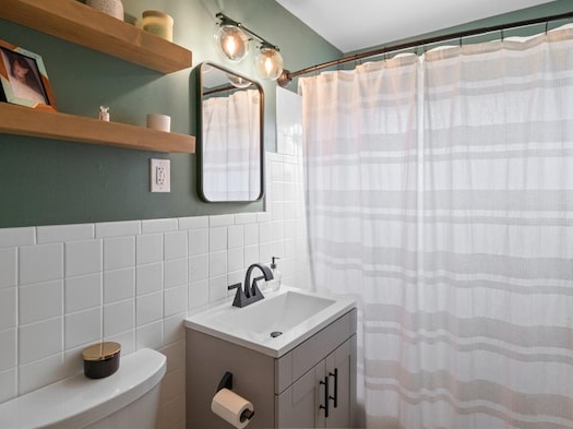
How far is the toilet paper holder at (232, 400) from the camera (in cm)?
122.9
